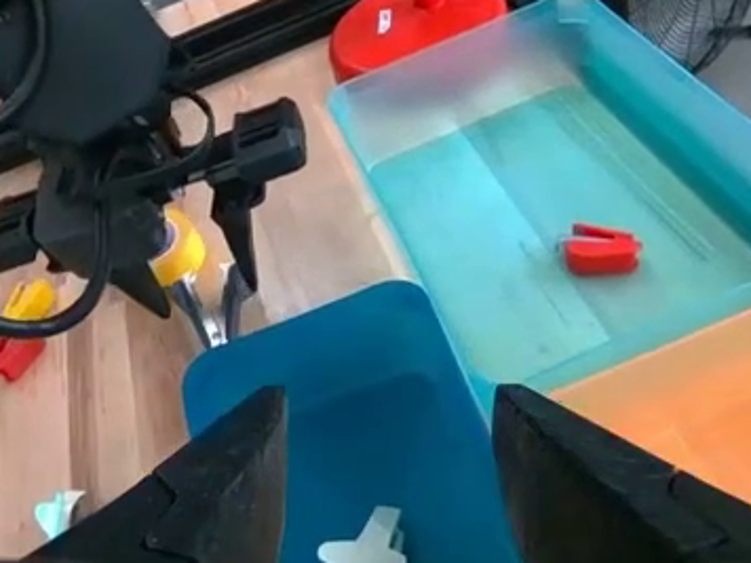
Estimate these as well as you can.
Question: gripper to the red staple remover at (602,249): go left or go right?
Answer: right

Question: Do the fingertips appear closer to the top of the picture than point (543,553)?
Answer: yes

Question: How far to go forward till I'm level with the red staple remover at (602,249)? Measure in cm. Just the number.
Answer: 26.6

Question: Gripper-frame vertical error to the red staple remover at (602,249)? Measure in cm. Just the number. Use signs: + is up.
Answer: -5.4

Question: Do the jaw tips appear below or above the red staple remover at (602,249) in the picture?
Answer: below

